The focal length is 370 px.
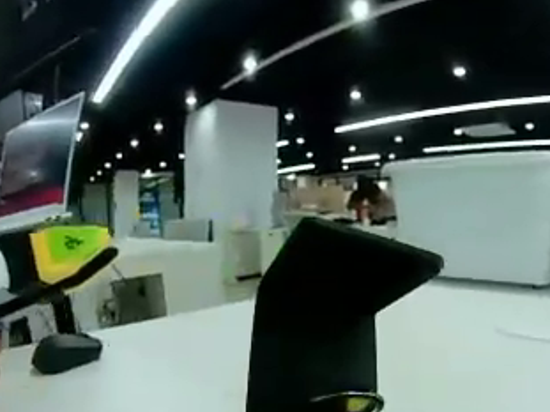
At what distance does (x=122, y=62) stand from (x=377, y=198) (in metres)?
3.192

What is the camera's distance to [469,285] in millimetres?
681

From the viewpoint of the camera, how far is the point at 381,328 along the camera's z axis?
0.463 meters

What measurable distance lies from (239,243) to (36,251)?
11.873ft

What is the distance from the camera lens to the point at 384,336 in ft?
1.417

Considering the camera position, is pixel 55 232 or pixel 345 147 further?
pixel 345 147

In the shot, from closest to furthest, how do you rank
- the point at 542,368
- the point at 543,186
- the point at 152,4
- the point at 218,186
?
the point at 542,368 < the point at 543,186 < the point at 152,4 < the point at 218,186

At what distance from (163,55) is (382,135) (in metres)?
3.153

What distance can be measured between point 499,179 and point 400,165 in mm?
240

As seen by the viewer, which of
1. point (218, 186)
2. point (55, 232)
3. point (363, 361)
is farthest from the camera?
point (218, 186)

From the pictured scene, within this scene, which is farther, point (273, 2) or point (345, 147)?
point (345, 147)

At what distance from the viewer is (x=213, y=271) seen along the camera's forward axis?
2.165 metres

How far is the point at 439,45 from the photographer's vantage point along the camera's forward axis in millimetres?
3564

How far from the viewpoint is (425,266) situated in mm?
103

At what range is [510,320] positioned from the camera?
0.432 m

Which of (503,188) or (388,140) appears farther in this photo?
(388,140)

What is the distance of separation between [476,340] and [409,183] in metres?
0.488

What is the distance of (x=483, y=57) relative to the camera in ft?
11.629

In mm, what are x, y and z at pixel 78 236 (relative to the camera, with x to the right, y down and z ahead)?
(-110, 12, 187)

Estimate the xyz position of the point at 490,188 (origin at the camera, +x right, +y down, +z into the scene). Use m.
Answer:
(0.422, -0.047, 0.653)

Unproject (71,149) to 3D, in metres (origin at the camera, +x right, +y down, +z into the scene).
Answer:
(-0.402, -0.122, 0.650)

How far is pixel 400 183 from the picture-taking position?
32.60 inches

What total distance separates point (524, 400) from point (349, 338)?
0.749 feet
